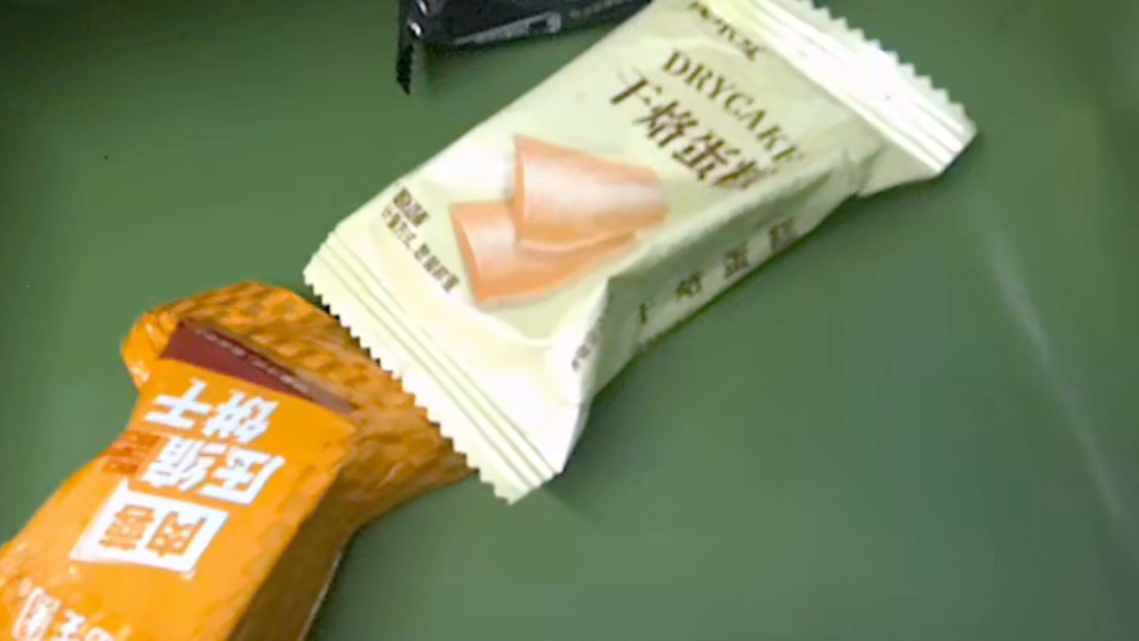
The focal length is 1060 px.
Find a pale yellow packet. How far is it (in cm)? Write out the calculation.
Location: (668, 163)
Edges: (405, 389), (847, 27)
Apparent size = sqrt((847 - 405)^2 + (389 - 27)^2) = 571 px
Actual size ≈ 8.8 cm
Depth = focal length * actual size / apparent size = 1060 * 8.8 / 571 = 16.3 cm
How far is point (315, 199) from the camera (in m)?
0.19
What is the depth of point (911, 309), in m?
0.15
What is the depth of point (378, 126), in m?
0.20
